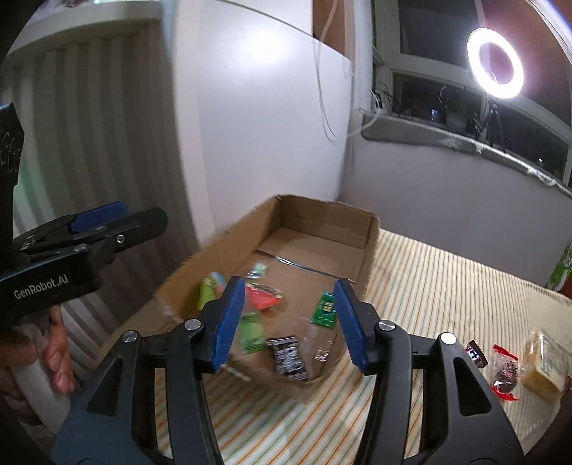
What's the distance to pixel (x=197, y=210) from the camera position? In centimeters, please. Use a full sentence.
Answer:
The distance between the lens and pixel (x=197, y=210) is 26.7 cm.
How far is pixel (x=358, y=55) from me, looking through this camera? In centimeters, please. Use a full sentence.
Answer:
Pixel (x=358, y=55) has a depth from the camera of 57.1 cm.
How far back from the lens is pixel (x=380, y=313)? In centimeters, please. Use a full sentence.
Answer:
Along the camera's viewing axis, pixel (x=380, y=313) is 22.1 cm out.
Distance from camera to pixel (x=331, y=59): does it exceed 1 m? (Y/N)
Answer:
N
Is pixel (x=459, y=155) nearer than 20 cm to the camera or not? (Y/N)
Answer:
N
